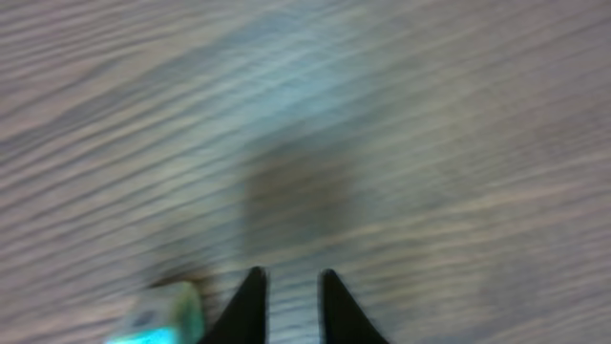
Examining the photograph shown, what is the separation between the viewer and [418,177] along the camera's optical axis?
0.538 ft

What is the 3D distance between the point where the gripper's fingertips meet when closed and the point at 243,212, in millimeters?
76

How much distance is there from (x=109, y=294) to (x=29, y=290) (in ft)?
0.137

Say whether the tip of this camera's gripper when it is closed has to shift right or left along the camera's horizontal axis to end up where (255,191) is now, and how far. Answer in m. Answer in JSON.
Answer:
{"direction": "left", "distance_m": 0.025}

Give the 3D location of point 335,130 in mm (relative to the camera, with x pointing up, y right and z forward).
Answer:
(21, 17, 162)

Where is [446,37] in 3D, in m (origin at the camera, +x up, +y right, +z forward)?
(0.069, 0.075, 0.160)

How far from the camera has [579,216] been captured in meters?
0.168

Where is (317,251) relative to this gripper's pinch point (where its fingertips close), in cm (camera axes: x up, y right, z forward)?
(-0.8, 0.8, 7.1)

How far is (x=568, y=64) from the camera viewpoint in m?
0.162

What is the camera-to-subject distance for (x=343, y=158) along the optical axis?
0.533 feet

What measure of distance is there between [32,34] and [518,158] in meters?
0.260

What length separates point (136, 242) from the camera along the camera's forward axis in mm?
163

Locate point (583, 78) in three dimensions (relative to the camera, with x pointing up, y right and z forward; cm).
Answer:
(4.9, 14.9, 16.3)

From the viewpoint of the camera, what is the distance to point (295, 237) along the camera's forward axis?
0.165 metres

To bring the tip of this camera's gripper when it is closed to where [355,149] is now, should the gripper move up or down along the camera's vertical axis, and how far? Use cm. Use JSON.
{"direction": "up", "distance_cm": 4.6}

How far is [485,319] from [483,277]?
0.024m

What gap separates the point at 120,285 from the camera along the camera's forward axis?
164 millimetres

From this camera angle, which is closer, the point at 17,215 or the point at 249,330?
the point at 249,330

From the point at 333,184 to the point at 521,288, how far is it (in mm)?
120

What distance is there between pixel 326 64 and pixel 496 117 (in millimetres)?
95

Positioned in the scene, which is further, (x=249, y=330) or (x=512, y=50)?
(x=512, y=50)

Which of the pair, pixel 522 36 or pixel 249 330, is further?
pixel 522 36

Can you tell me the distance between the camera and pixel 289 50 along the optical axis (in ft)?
0.520

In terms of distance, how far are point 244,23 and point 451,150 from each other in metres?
0.126

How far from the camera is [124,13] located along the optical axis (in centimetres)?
15.5
